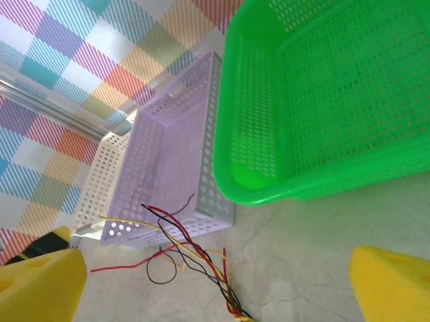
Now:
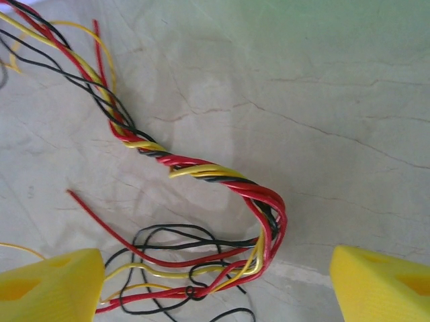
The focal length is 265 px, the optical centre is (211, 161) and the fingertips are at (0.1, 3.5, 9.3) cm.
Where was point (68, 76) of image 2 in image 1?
[209, 276]
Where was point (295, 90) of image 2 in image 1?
[325, 291]
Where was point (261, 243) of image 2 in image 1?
out of view
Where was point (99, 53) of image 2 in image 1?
[224, 264]
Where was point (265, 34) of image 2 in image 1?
[306, 259]
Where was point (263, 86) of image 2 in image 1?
[308, 288]
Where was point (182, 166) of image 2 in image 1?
out of view
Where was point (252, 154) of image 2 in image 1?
out of view
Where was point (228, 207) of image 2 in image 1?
out of view
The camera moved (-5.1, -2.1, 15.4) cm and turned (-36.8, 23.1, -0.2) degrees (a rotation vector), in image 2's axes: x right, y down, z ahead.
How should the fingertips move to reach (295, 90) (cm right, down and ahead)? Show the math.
Same point in image 1: (325, 291)
Lens distortion: small
With the camera's turn undone = (325, 291) rotated by (36.8, -23.1, 0.2) degrees = (204, 106)
Shift in x = 204 - 295 = -91 px
Pixels from centre = 204 - 211 = -7 px
Depth = (focal length * move right - pixels from centre * move ahead) / shift = (265 * (-5.1) - (-7) * 15.4) / (-91) = (-1351.5 - (-107.8)) / (-91) = -1243.7 / (-91) = 13.7 cm
Right of the camera = (x - centre x) * depth / focal length = (295 - 211) * 13.7 / 265 = 4.3 cm
Down from the camera = (y - centre y) * depth / focal length = (90 - 161) * 13.7 / 265 = -3.7 cm
From the fingertips = (right, down, depth) - fingertips = (4.3, -3.7, 13.7) - (0.1, 3.5, 9.3) = (4.2, -7.2, 4.4) cm
If I closed now, would that point be between the fingertips? no
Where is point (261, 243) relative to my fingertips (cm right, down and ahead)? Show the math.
Same point in image 1: out of view, so can't triangulate
Depth ~ 12.7 cm
Right of the camera = (x - centre x) * depth / focal length = (261 - 211) * 12.7 / 265 = 2.4 cm
Down from the camera = (y - centre y) * depth / focal length = (243 - 161) * 12.7 / 265 = 3.9 cm
From the fingertips = (right, down, depth) - fingertips = (2.4, 3.9, 12.7) - (0.1, 3.5, 9.3) = (2.3, 0.4, 3.4) cm
If I closed now, would that point be between the fingertips? no
